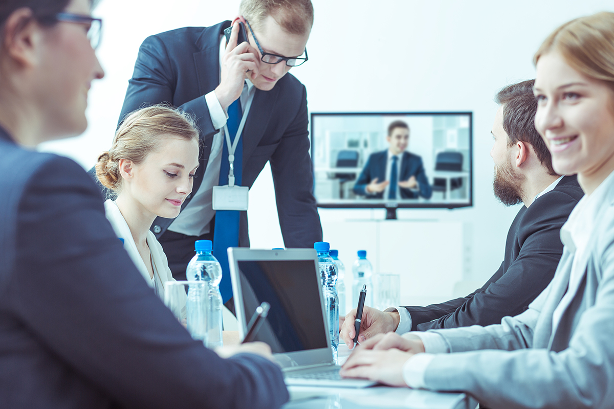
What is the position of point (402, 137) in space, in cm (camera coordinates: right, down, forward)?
(74, -52, 419)

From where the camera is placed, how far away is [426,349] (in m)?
1.10

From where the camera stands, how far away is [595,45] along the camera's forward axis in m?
0.96

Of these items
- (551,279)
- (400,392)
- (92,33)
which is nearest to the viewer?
(92,33)

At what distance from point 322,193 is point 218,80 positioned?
2.20 meters

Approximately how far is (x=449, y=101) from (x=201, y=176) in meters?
2.97

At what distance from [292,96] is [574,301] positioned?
62.2 inches

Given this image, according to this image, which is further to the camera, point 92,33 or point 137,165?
point 137,165

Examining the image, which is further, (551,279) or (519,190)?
(519,190)

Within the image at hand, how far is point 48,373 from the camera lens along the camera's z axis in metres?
0.60

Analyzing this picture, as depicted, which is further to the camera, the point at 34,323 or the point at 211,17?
the point at 211,17

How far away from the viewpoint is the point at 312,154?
4242mm

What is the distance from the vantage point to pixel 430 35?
15.0ft

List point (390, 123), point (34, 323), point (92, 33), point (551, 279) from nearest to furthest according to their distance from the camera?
point (34, 323), point (92, 33), point (551, 279), point (390, 123)

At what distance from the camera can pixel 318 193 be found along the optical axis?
4.26 meters

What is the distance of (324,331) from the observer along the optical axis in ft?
3.83

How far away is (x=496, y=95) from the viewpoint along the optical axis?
74.2 inches

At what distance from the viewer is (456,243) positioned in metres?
3.97

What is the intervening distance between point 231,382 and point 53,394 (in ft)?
0.64

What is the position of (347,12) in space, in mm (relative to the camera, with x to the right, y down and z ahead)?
(336, -1614, 4582)

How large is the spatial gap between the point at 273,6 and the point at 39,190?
1.54 metres

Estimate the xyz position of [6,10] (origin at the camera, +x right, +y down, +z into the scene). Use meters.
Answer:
(-0.33, -0.22, 0.61)

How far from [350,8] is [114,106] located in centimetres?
213
